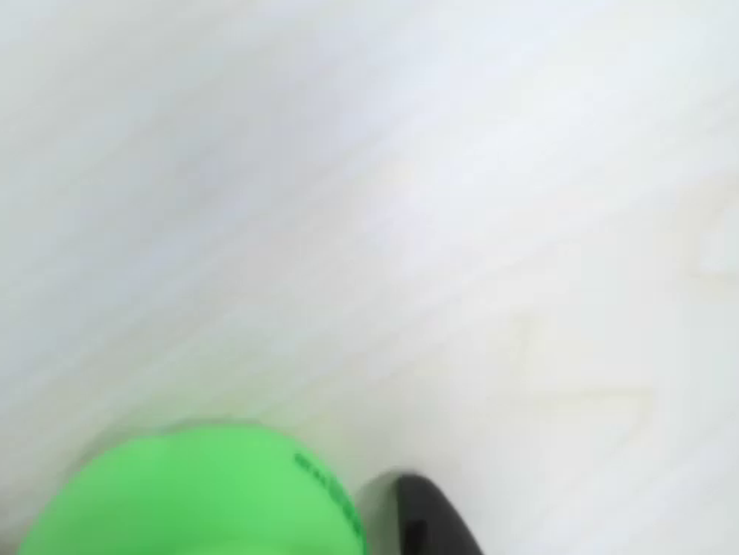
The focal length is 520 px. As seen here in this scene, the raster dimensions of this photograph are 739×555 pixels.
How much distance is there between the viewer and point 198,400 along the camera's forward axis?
4.64 inches

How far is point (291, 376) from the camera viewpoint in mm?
123

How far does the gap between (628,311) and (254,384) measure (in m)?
0.097

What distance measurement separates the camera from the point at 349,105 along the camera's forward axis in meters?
0.135

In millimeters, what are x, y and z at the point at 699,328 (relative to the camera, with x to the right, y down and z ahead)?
(84, 14, 145)

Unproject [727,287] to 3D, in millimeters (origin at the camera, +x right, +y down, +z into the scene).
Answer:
(92, 3, 148)

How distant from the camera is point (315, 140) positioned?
0.132 meters

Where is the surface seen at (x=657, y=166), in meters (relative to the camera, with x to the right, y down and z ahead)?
(0.074, -0.028, 0.149)

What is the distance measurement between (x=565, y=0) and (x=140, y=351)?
0.140 meters

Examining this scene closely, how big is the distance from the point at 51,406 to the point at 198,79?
0.283ft

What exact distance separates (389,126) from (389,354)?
57mm

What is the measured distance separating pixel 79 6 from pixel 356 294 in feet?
0.317

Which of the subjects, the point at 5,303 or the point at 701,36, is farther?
the point at 701,36

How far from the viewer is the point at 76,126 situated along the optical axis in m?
0.122

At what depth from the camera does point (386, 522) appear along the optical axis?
124mm

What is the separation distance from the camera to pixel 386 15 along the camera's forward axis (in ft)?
0.461

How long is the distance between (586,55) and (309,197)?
3.20 inches

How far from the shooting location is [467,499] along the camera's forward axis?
12.9 cm

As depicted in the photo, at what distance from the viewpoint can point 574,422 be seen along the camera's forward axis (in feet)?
0.444
